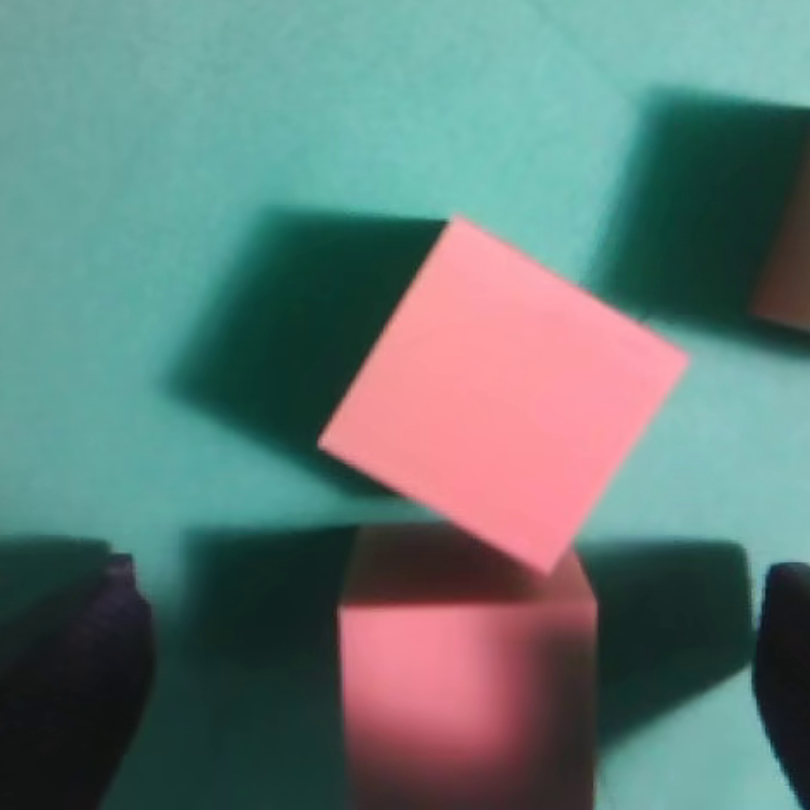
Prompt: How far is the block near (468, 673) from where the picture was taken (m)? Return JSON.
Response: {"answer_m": 0.099}

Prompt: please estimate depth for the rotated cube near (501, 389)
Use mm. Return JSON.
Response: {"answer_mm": 95}

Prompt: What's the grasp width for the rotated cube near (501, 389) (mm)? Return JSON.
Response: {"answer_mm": 31}

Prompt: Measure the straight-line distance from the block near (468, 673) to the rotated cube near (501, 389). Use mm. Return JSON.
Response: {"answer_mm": 34}

